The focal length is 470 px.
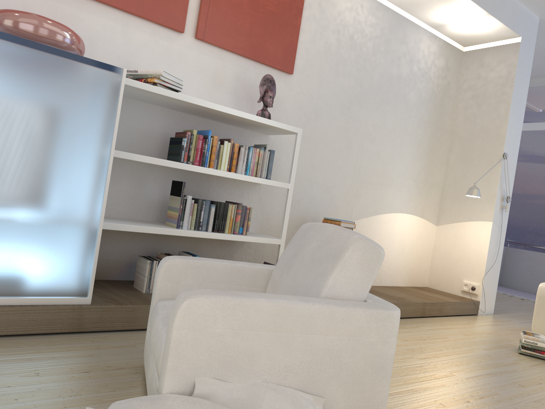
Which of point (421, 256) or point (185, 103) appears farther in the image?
point (421, 256)

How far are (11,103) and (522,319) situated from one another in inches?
225

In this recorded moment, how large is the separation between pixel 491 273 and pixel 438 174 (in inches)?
52.3

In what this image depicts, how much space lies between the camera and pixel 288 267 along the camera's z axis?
226cm

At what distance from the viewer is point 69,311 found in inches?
105

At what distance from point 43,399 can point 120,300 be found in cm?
110

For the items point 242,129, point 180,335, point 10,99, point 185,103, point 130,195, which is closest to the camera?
point 180,335

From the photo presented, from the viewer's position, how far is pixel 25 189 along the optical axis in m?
2.50

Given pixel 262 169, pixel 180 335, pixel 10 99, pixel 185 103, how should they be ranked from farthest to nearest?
1. pixel 262 169
2. pixel 185 103
3. pixel 10 99
4. pixel 180 335

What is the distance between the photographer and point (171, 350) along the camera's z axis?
1.56m

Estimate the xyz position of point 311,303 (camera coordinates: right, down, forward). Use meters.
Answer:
(0.14, 0.36, 1.72)

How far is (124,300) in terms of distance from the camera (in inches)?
117

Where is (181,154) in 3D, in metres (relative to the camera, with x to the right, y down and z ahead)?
(-0.64, -0.35, 3.31)

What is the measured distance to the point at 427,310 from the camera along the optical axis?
4809 millimetres

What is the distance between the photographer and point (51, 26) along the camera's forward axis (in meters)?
2.58

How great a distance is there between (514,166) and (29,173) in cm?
521

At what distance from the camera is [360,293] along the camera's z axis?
6.30ft

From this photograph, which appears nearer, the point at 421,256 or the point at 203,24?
the point at 203,24

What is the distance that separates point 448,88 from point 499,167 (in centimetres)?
118

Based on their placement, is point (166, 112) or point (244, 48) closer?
point (166, 112)

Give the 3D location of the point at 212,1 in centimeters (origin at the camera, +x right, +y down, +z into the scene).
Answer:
(-48, -162, 376)

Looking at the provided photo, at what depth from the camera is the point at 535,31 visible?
5.60 metres

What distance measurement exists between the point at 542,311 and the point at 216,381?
3880mm
